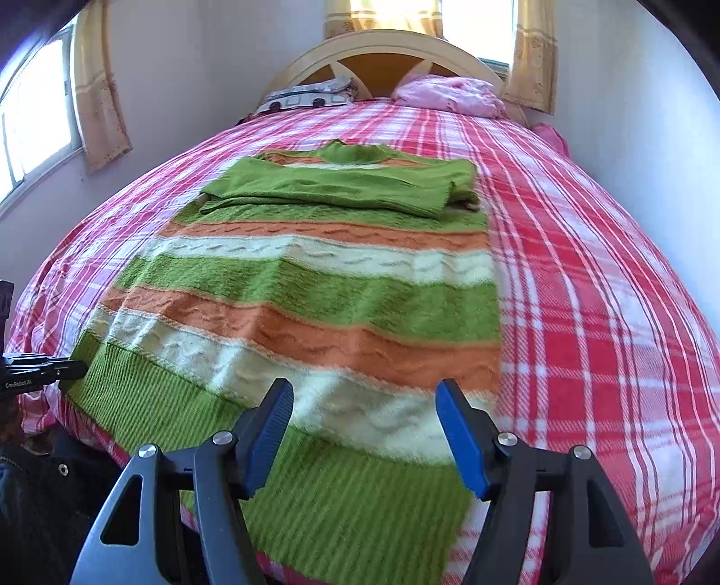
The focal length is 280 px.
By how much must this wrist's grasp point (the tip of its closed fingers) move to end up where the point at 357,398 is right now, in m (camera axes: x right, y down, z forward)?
(-0.004, 0.011, 0.016)

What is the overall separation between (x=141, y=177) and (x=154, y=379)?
93.0cm

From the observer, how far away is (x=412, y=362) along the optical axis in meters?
0.160

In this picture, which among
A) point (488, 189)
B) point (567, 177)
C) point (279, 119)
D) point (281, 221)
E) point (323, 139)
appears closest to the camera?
point (281, 221)

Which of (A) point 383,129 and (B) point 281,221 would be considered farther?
(A) point 383,129

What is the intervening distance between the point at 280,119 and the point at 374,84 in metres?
0.801

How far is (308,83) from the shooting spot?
1.349 metres

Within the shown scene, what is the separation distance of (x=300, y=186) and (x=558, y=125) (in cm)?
194.4

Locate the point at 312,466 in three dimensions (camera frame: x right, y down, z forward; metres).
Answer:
(-0.026, 0.080, 0.124)

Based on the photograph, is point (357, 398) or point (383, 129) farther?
point (383, 129)

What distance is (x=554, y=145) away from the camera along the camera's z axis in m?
1.067

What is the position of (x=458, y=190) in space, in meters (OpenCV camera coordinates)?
(0.109, -0.136, 0.280)

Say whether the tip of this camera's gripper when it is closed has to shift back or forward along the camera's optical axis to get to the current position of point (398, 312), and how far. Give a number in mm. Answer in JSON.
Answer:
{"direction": "forward", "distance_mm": 53}

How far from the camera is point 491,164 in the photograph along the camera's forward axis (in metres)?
0.430

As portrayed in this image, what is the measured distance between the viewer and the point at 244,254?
0.234 m

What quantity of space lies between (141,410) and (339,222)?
0.235 metres

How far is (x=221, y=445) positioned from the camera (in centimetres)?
6.7

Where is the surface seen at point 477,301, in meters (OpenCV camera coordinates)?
(0.080, -0.006, 0.182)

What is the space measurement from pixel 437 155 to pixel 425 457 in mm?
492

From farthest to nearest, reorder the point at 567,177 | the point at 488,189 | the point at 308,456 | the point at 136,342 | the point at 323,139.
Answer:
the point at 323,139
the point at 567,177
the point at 488,189
the point at 136,342
the point at 308,456

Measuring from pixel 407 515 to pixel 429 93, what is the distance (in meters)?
1.526

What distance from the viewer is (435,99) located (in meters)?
1.023

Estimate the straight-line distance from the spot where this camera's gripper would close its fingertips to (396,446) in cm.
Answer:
3.7

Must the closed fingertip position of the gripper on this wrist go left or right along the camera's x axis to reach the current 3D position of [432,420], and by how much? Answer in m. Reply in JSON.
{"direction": "right", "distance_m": 0.037}

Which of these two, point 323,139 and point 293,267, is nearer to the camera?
point 293,267

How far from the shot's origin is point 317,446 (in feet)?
0.426

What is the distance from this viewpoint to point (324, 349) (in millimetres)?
167
